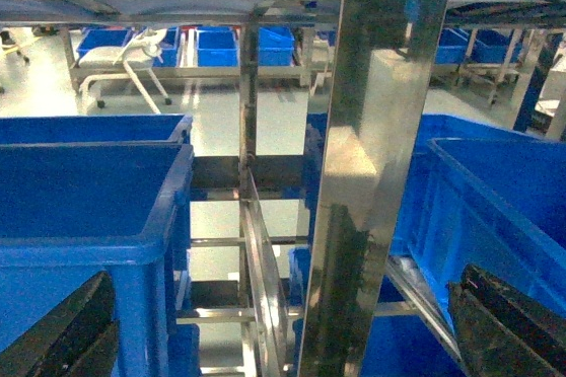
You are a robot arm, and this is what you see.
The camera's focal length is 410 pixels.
The scene depth at the blue tray at column 5, row 254 is twenty-seven centimetres.
To reach the blue tray at column 5, row 254, the hand has to go left.
